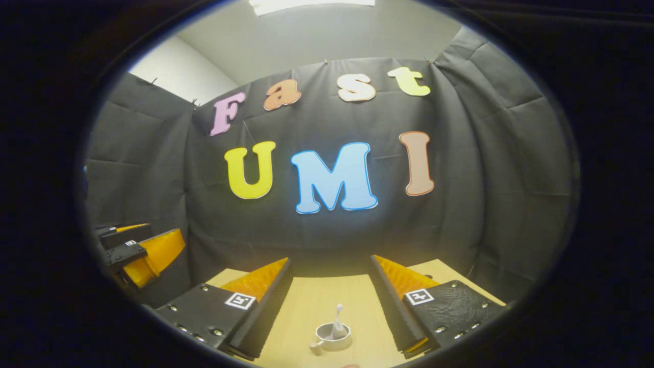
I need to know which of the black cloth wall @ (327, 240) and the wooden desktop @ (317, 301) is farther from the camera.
black cloth wall
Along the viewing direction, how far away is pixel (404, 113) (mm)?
650
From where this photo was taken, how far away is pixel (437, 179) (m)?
0.642
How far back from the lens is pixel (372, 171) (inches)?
26.2
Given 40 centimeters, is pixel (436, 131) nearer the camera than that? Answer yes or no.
No.
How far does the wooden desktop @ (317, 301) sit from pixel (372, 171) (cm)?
63.3
